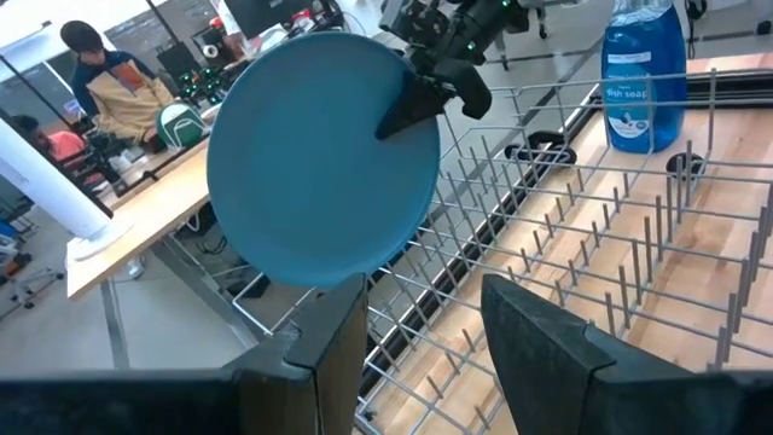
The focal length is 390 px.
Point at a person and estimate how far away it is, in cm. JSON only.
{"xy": [115, 90], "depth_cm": 262.8}
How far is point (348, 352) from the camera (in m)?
0.078
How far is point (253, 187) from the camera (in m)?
0.392
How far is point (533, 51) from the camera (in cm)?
324.9
